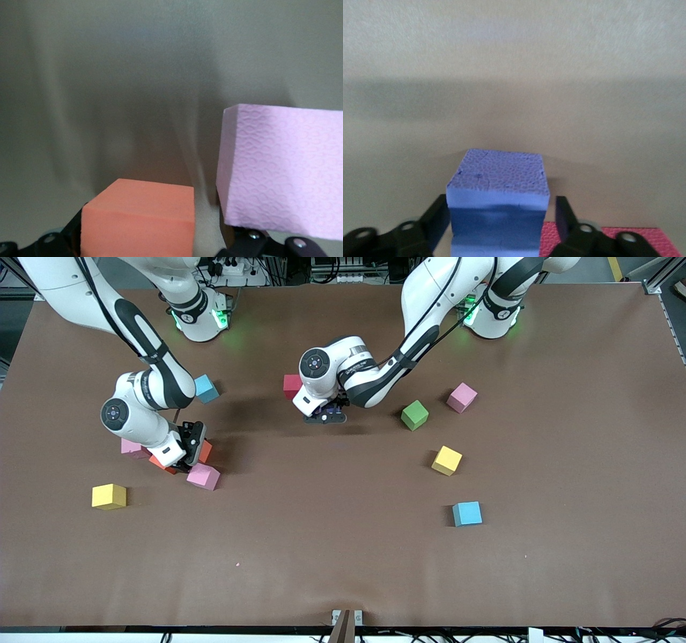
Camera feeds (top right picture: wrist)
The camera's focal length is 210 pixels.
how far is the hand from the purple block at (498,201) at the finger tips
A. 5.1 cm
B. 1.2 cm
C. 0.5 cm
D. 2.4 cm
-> A. 5.1 cm
